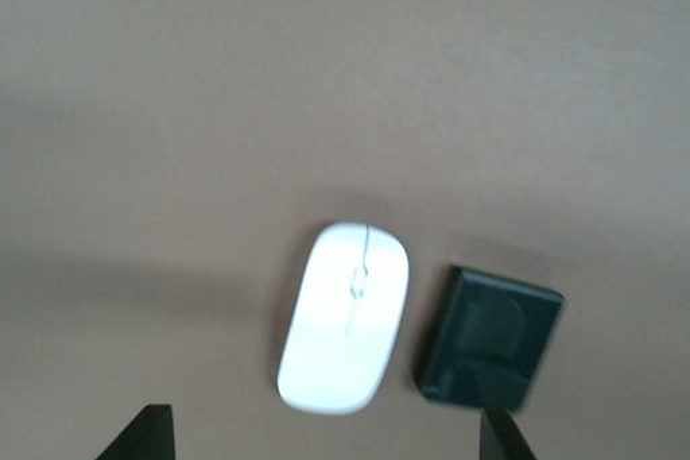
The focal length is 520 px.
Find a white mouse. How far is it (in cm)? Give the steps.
Pixel: (342, 335)
Endpoints: (321, 413), (370, 226)
Apparent size = sqrt((370 - 321)**2 + (413 - 226)**2) = 193 px
Physical size ~ 11.2 cm
Depth = focal length * physical size / apparent size = 520 * 11.2 / 193 = 30.2 cm
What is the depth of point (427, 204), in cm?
29.6
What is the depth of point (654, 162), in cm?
31.7
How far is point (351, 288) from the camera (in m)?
0.276
